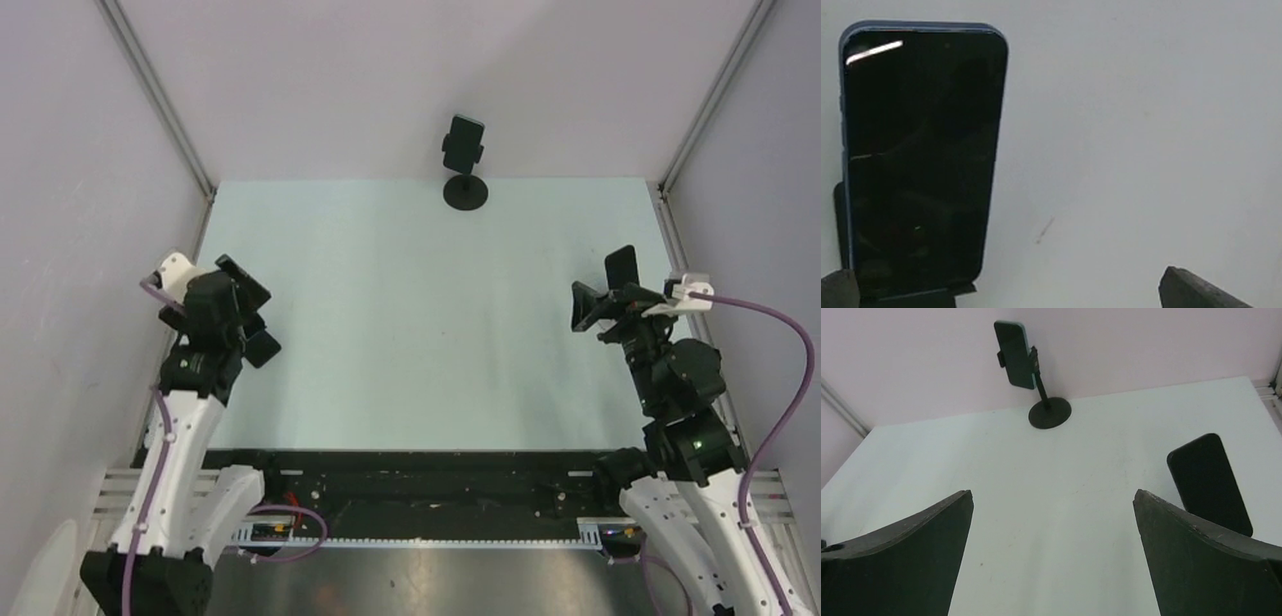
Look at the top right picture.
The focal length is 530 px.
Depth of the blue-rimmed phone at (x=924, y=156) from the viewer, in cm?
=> 24.8 cm, roughly.
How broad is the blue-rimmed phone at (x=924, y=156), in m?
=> Around 0.071 m, I'd say.
